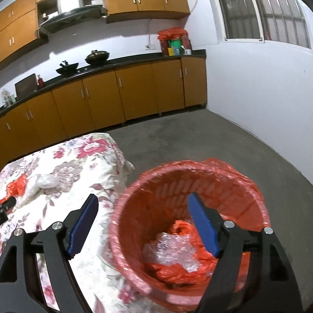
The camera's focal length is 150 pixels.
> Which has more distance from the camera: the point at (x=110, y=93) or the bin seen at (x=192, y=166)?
The point at (x=110, y=93).
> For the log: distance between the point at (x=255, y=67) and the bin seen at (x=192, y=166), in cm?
About 135.6 cm apart.
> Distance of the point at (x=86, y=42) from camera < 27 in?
Nope.
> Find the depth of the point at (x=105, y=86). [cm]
141.8 cm from the camera.
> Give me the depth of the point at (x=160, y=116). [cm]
It's roughly 189.5 cm from the lens.
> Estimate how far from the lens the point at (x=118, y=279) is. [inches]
That's 5.7 in.
